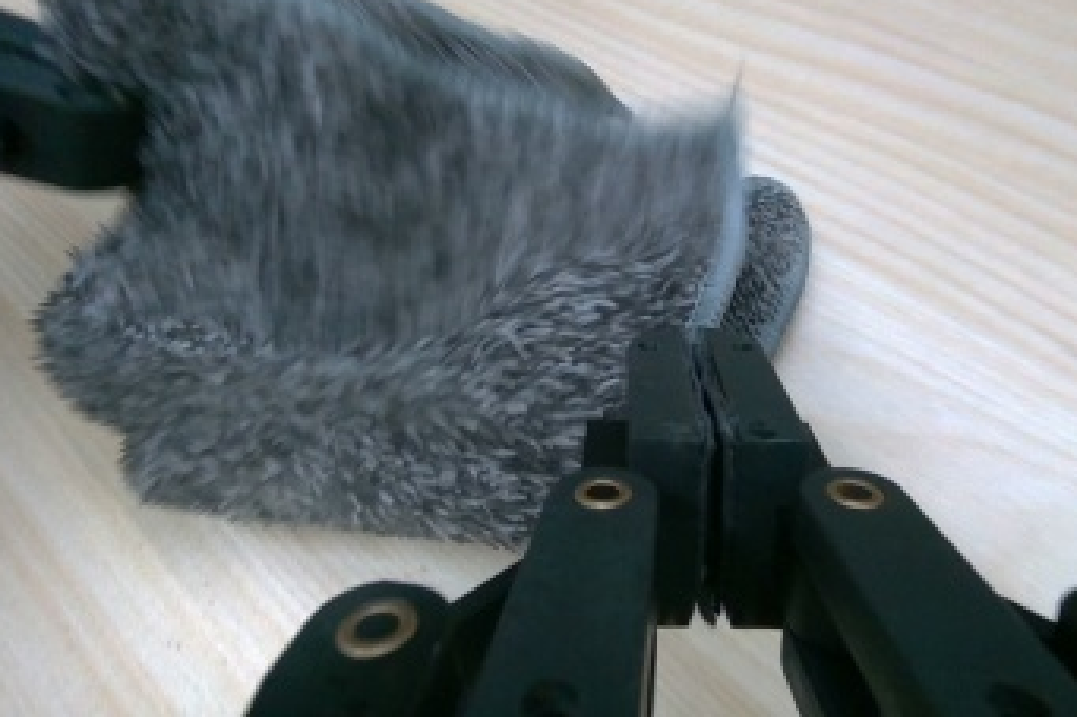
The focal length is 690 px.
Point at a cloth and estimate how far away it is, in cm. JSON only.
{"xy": [390, 276], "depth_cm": 16.3}
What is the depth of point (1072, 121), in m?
0.196
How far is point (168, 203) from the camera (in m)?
0.143
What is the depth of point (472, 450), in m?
0.154
